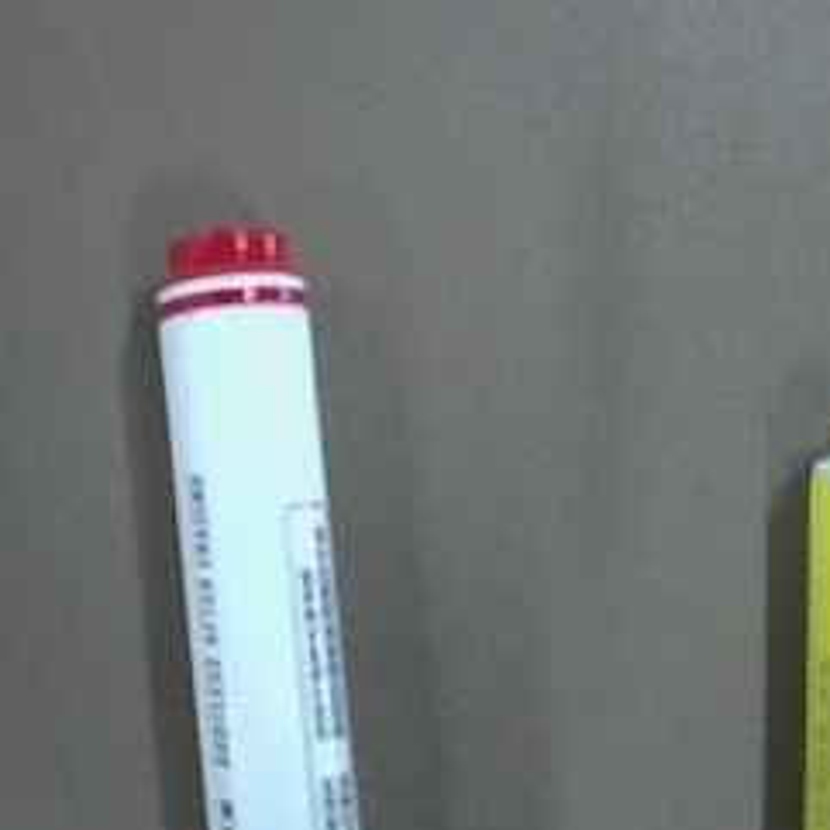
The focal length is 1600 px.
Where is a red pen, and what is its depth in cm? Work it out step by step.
Pixel: (273, 718)
Opposite edges: (200, 757), (348, 743)
Span in pixels = √((348 - 200)² + (757 - 743)²) = 149 px
Actual span ≈ 1.5 cm
Depth = focal length × actual span / span in pixels = 1600 × 1.5 / 149 = 16.1 cm
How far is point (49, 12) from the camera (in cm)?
17.8
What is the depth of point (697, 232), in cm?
17.7
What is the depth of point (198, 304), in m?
0.164
